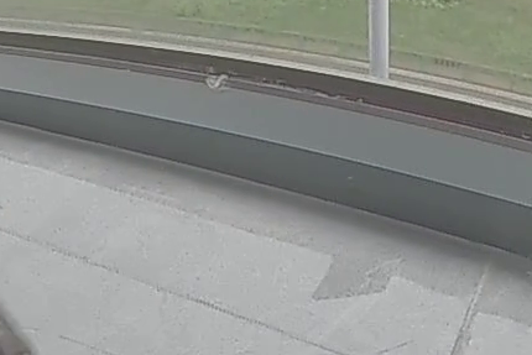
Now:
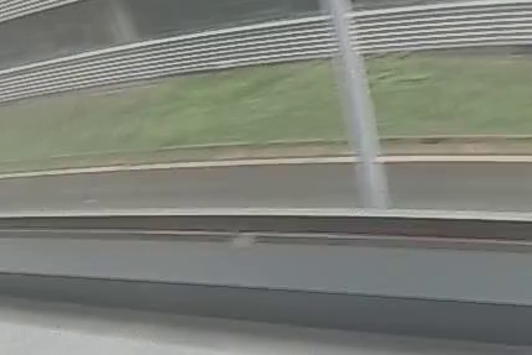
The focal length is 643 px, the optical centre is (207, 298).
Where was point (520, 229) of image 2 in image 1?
[518, 125]
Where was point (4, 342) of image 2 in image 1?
out of view
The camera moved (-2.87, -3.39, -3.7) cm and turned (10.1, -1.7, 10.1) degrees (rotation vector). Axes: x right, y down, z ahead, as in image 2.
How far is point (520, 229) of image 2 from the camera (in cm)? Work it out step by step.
Same point in image 1: (518, 125)
Lens distortion: too large to triangulate
Estimated depth ≈ 49.6 cm
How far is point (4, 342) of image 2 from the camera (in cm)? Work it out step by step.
Same point in image 1: out of view, so can't triangulate
Estimated depth ≈ 69.9 cm
